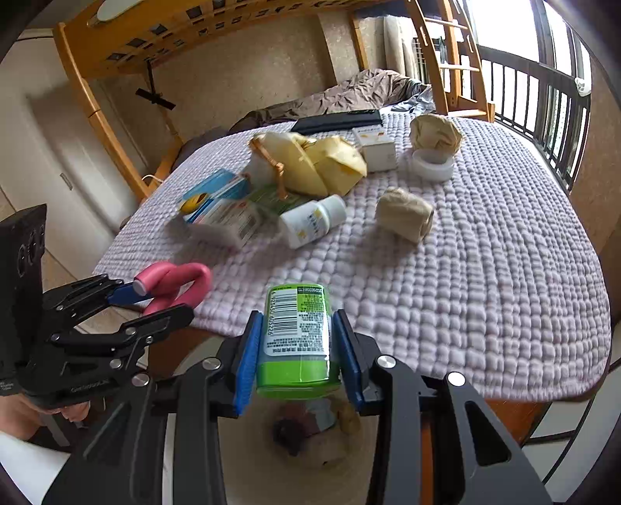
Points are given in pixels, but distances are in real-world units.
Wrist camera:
<question>Checking: how far is point (108, 278) from point (280, 340)?</question>
<answer>7.2in</answer>
<question>Estimate the distance between the camera and point (372, 101).</question>
<answer>59.3in</answer>
<question>Work out how far point (128, 188) is from the camera's viewpoint.</question>
<answer>59.7in</answer>
<question>Tell me the distance between the camera and point (222, 133).</question>
<answer>65.0in</answer>
<question>I wonder if point (408, 361) is further away from the camera than point (306, 384).</question>
<answer>yes</answer>
<question>So which is further, point (108, 278) or point (280, 340)?</question>
<answer>point (108, 278)</answer>
